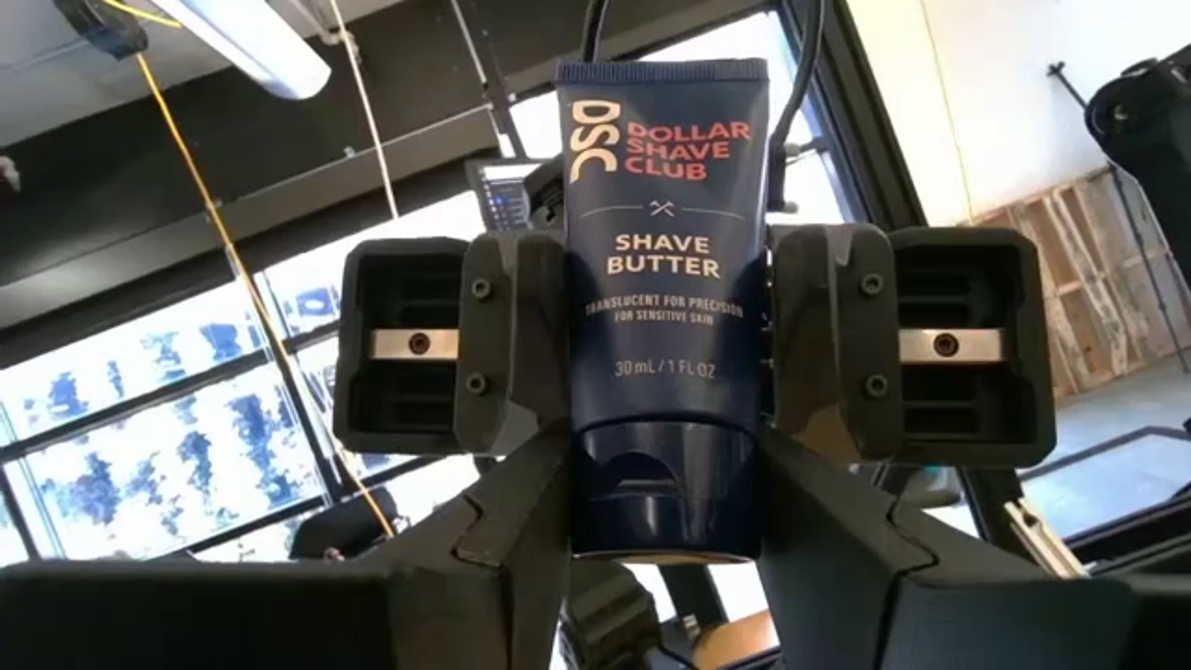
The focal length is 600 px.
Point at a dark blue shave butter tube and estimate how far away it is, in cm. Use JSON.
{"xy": [663, 120], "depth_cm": 10.0}
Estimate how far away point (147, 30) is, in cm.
249.5
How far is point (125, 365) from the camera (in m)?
3.109
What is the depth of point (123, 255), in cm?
290.2
